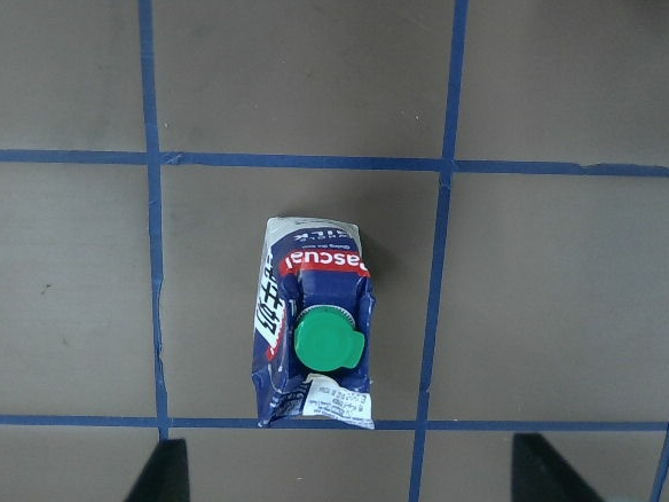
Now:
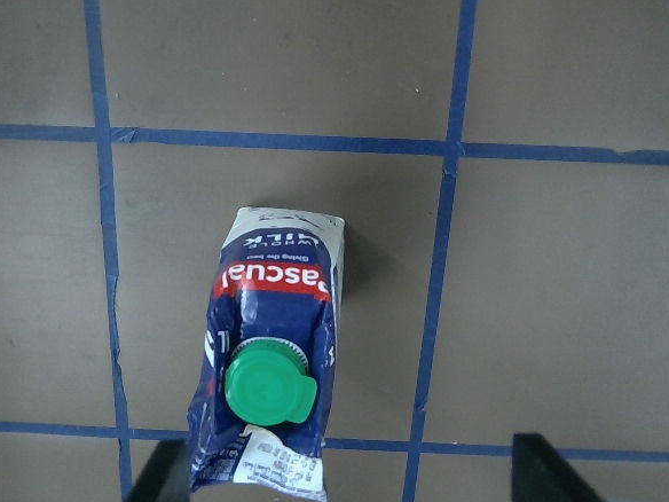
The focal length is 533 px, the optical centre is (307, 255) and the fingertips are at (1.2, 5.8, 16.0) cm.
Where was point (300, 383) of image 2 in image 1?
[352, 337]
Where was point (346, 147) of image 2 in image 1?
[359, 165]
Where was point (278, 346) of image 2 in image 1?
[334, 310]
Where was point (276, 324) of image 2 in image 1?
[330, 295]
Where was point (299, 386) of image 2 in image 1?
[351, 339]
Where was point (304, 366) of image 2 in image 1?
[353, 325]
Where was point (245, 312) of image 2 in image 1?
[306, 286]
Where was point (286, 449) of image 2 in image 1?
[341, 390]
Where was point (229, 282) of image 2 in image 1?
[293, 264]
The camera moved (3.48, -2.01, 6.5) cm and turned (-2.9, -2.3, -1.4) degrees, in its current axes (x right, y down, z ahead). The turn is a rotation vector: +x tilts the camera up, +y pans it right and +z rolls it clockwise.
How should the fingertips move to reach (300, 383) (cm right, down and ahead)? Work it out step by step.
Match in image 1: (352, 337)
Lens distortion: small
With the camera's turn undone = (352, 337) rotated by (2.9, 2.3, 1.4) degrees = (372, 311)
Disparity in x = 372 - 300 = 72 px
Pixels from centre = 372 - 307 = 65 px
Depth = (focal length * move right - pixels from centre * move ahead) / disparity = (533 * 3.48 - 65 * 6.5) / 72 = (1854.84 - 422.5) / 72 = 1432.34 / 72 = 19.9 cm
Right of the camera = (x - centre x) * depth / focal length = (300 - 307) * 19.9 / 533 = -0.3 cm
Down from the camera = (y - centre y) * depth / focal length = (383 - 255) * 19.9 / 533 = 4.8 cm
From the fingertips = (right, down, depth) - fingertips = (-0.3, 4.8, 19.9) - (1.2, 5.8, 16.0) = (-1.5, -1.0, 3.9) cm
Between the fingers? no
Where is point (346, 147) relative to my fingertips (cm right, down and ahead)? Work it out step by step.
Match in image 1: (359, 165)
Lens distortion: small
With the camera's turn undone = (359, 165) rotated by (2.9, 2.3, 1.4) degrees = (384, 138)
Disparity in x = 384 - 346 = 38 px
Pixels from centre = 384 - 307 = 77 px
Depth = (focal length * move right - pixels from centre * move ahead) / disparity = (533 * 3.48 - 77 * 6.5) / 38 = (1854.84 - 500.5) / 38 = 1354.34 / 38 = 35.6 cm
Right of the camera = (x - centre x) * depth / focal length = (346 - 307) * 35.6 / 533 = 2.6 cm
Down from the camera = (y - centre y) * depth / focal length = (147 - 255) * 35.6 / 533 = -7.2 cm
From the fingertips = (right, down, depth) - fingertips = (2.6, -7.2, 35.6) - (1.2, 5.8, 16.0) = (1.4, -13.0, 19.6) cm
Between the fingers? no
